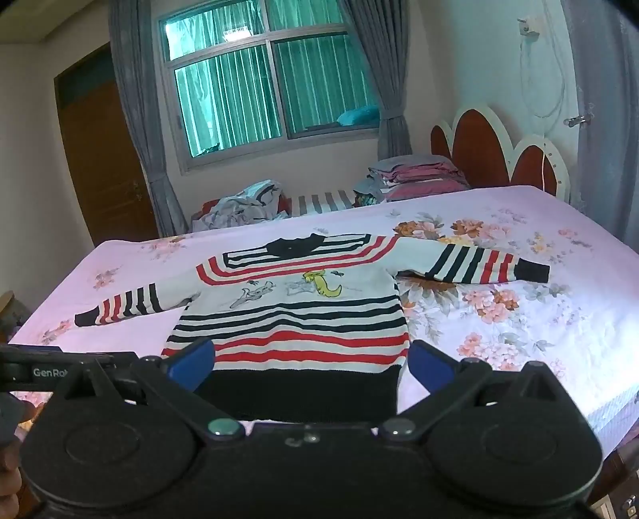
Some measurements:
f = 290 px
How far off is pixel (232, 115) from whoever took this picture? 2.018 m
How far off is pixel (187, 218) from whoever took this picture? 2.222 m
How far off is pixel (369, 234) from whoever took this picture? 0.771 m
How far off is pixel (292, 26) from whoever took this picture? 1.688 m
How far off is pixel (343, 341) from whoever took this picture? 0.429 m
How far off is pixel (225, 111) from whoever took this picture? 2.000 m
